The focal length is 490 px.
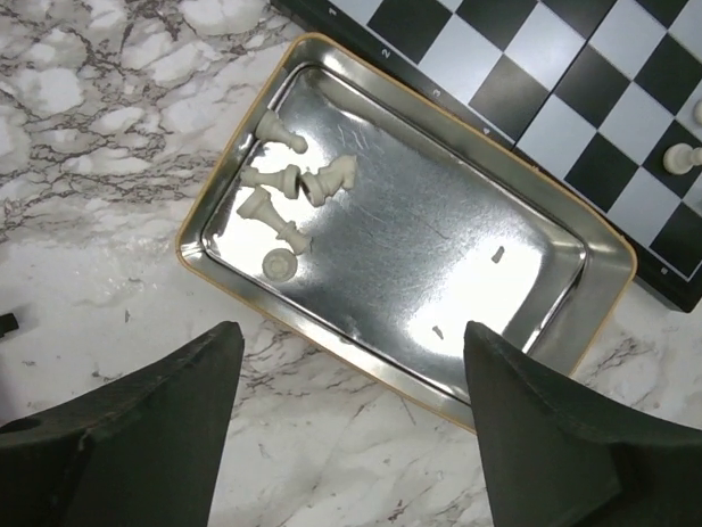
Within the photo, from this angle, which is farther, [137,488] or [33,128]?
[33,128]

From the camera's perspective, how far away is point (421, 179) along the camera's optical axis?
0.263 metres

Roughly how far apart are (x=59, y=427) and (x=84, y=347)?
0.703 ft

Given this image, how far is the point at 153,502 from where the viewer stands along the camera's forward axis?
9.0cm

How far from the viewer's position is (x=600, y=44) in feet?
0.812

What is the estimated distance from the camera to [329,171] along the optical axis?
0.824 ft

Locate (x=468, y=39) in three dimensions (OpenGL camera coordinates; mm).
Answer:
(59, 112, -243)

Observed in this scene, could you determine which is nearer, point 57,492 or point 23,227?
point 57,492

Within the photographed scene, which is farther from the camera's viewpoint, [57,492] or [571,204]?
[571,204]

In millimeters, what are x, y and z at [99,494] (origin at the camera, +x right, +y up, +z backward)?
(-36, -34, -72)

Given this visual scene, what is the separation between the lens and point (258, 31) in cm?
25.2

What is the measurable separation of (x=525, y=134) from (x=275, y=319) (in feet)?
0.514

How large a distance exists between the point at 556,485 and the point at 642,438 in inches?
0.77

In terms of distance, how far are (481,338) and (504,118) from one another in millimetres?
160

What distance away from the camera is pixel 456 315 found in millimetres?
272

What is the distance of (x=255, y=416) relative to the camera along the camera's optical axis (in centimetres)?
27.4

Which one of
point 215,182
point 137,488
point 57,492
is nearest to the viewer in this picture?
point 57,492

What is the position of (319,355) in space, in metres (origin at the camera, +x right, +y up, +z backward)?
(-0.017, -0.051, -0.273)

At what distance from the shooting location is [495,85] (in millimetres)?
247

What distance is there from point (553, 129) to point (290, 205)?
14.2cm

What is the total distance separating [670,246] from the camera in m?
0.262

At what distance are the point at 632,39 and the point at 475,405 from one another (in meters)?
0.224

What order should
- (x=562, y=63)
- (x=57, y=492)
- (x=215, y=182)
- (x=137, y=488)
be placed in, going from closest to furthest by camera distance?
(x=57, y=492) → (x=137, y=488) → (x=215, y=182) → (x=562, y=63)
